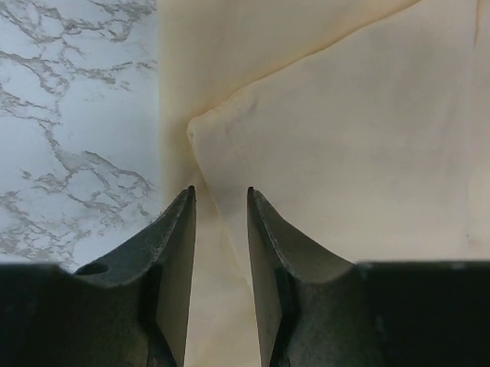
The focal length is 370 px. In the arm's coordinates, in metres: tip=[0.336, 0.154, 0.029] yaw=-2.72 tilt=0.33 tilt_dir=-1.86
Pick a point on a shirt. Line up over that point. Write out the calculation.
Shirt: at (350, 111)
Where the gripper would land: (212, 176)
Gap right in the picture ≈ 0.061 m
Gap up in the picture ≈ 0.025 m
Picture right, in the arm's axes = (cos(yaw), sin(yaw)) = (cos(-2.72), sin(-2.72)) = (-0.912, -0.409)
Picture up, in the arm's axes = (-sin(yaw), cos(yaw)) = (0.409, -0.912)
Move = gap right × picture right + gap up × picture up = 0.061 × (-0.912, -0.409) + 0.025 × (0.409, -0.912) = (-0.045, -0.048) m
Target = tip + move = (0.336, 0.154) + (-0.045, -0.048) = (0.291, 0.106) m
Distance to move = √((-0.045)² + (-0.048)²) = 0.066 m
Lined up before moving (within 0.02 m)? 0.066 ≥ 0.02, so no
